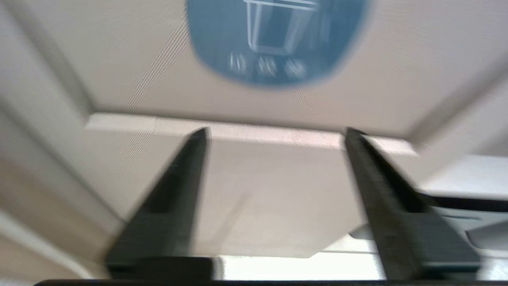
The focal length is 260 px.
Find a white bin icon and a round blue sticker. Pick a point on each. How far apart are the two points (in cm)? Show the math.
White bin icon: pixel (291, 32), depth ≈ 15.6 cm
Round blue sticker: pixel (272, 43), depth ≈ 16.3 cm
Difference in the image plane ≈ 1.2 cm
Depth difference = 16.3 − 15.6 = 0.7 cm
Straight-line distance = √(difference in the image plane² + depth difference²) = √(1.2² + 0.7²) = 1.4 cm
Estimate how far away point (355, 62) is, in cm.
17.4
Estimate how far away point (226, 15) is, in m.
0.15
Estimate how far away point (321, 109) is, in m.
0.22
